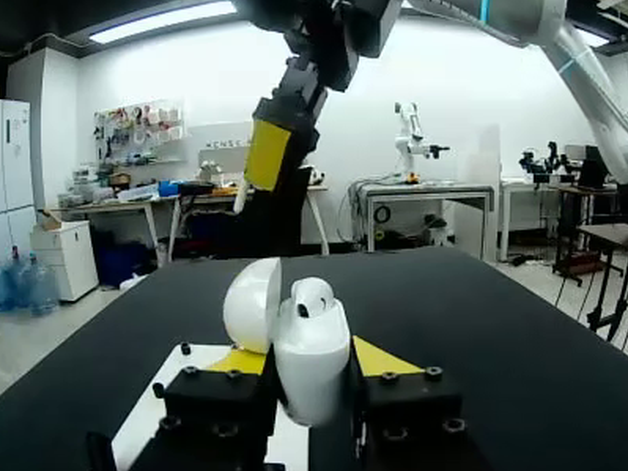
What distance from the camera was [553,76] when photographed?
2.82 meters

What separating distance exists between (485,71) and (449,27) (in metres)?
0.61

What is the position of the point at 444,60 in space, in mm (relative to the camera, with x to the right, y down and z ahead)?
(1339, -1769, 2868)

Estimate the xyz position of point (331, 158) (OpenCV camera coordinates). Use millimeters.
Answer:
(163, -724, 3067)

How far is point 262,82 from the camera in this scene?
9.688 feet

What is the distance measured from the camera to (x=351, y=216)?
307.3 centimetres

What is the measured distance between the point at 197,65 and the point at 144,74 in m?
0.64

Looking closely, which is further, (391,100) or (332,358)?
(391,100)

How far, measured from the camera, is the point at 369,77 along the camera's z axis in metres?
2.93

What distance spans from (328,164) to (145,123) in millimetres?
1940

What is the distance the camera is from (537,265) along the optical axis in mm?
2549

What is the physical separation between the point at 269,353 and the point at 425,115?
3293mm

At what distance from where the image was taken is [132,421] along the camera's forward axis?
0.740 feet

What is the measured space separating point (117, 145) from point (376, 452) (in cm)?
378.2

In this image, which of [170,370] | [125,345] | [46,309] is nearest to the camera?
[170,370]

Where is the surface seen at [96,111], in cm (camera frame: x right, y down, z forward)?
(-246.7, -136.3, 297.9)

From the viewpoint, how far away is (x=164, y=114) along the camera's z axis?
2.96 metres

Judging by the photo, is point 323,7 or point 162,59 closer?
point 323,7

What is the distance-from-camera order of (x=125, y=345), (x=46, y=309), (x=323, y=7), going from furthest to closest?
1. (x=46, y=309)
2. (x=125, y=345)
3. (x=323, y=7)

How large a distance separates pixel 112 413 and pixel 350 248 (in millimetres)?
3085

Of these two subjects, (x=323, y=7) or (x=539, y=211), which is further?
(x=539, y=211)

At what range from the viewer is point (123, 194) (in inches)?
103.47

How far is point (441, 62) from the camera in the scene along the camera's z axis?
9.427 ft
